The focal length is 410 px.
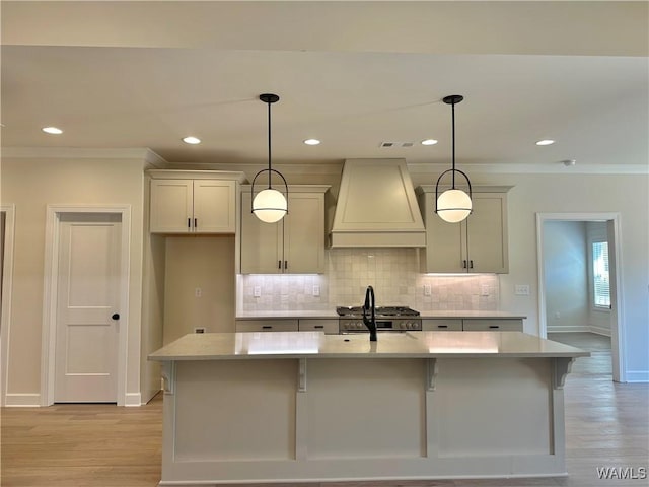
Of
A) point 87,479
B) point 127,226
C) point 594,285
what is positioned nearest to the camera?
point 87,479

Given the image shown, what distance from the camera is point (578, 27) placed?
2.43 meters

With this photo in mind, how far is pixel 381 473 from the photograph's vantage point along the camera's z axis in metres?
2.71

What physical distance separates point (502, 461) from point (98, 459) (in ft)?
9.53

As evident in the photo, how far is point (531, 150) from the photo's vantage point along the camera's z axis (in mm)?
4402

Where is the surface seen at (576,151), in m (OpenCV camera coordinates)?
(2.73, -0.99, 4.41)

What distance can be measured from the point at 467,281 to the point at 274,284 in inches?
94.0

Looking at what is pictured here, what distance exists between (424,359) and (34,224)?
4094mm

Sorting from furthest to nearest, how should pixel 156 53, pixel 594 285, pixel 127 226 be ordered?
pixel 594 285 > pixel 127 226 > pixel 156 53

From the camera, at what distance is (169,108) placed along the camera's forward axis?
3.12 meters

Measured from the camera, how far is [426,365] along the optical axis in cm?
274

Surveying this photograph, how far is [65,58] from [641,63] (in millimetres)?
3463

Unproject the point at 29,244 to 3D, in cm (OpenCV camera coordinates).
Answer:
(-306, 1, 423)

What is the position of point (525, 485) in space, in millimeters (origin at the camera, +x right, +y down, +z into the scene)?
(1304, 1567, 2639)

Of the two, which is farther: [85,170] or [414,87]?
[85,170]

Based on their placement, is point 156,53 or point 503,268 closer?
point 156,53

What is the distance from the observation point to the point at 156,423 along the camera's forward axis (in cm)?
372

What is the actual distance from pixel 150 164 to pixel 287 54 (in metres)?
2.70

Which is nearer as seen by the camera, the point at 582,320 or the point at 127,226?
the point at 127,226

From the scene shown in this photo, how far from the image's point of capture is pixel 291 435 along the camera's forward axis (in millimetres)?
2727

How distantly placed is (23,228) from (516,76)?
187 inches

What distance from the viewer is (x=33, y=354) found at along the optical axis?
420cm

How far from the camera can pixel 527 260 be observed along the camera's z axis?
16.6ft
